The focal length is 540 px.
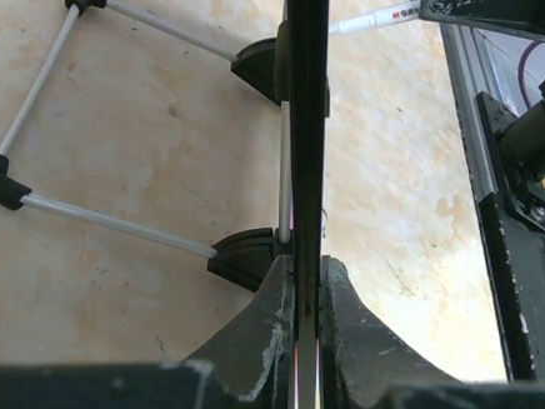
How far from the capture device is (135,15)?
0.339m

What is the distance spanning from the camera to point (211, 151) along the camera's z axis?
1.018 ft

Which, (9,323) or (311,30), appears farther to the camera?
(9,323)

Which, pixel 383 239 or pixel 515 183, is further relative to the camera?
pixel 515 183

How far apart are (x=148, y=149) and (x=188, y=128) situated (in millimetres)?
34

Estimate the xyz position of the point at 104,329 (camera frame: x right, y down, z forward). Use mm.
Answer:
(-66, 49, 217)

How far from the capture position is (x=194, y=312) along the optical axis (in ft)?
0.801

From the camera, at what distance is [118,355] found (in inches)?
8.44

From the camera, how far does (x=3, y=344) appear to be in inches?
7.65

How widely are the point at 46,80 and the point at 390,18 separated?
0.183m

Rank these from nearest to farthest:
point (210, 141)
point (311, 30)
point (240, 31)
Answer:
1. point (311, 30)
2. point (210, 141)
3. point (240, 31)

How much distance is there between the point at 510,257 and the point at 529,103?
35.3 centimetres

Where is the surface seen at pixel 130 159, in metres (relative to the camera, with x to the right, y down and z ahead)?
(-0.070, -0.022, 0.274)

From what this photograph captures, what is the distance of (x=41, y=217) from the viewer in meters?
0.230

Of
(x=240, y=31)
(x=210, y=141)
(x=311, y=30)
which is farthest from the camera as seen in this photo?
(x=240, y=31)

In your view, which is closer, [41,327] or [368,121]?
[41,327]

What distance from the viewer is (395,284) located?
1.098 feet

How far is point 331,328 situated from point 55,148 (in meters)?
0.198

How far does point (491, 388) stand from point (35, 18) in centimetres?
31.4

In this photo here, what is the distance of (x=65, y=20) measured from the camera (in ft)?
0.990

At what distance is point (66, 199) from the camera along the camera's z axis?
0.793 feet

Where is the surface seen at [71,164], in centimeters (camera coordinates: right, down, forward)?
(-9.2, -1.8, 25.4)
